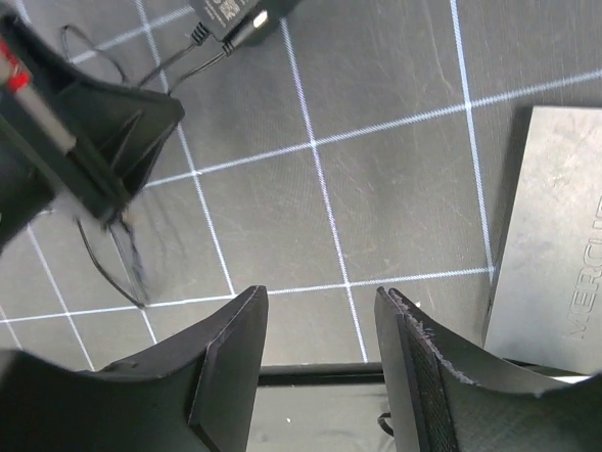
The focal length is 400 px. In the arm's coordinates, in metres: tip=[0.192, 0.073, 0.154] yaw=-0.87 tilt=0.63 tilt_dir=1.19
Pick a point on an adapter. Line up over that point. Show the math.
Adapter: pixel (240, 15)
Going straight down, the gripper lands at: (392, 208)
Gap right in the image ≈ -0.086 m
Gap up in the image ≈ 0.115 m
Image right, in the arm's axes = (cos(yaw), sin(yaw)) = (cos(-0.87), sin(-0.87)) = (0.645, -0.764)
Image up, in the arm's axes = (-sin(yaw), cos(yaw)) = (0.764, 0.645)
Move = gap right × image right + gap up × image up = -0.086 × (0.645, -0.764) + 0.115 × (0.764, 0.645) = (0.032, 0.140) m
Goal = tip + move = (0.192, 0.073) + (0.032, 0.140) = (0.224, 0.213) m
Length of the move = √(0.032² + 0.140²) = 0.144 m
Already lined up (within 0.02 m)? 0.144 ≥ 0.02, so no
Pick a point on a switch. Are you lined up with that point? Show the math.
Switch: pixel (572, 245)
Going straight down, the gripper lands at: (392, 208)
Gap right in the image ≈ 0.110 m
Gap up in the image ≈ -0.008 m
Image right, in the arm's axes = (cos(yaw), sin(yaw)) = (cos(-0.87), sin(-0.87)) = (0.645, -0.764)
Image up, in the arm's axes = (-sin(yaw), cos(yaw)) = (0.764, 0.645)
Move = gap right × image right + gap up × image up = 0.110 × (0.645, -0.764) + (-0.008) × (0.764, 0.645) = (0.065, -0.089) m
Goal = tip + move = (0.192, 0.073) + (0.065, -0.089) = (0.257, -0.016) m
Length of the move = √(0.065² + (-0.089)²) = 0.110 m
Lined up (within 0.02 m)? 0.110 ≥ 0.02, so no
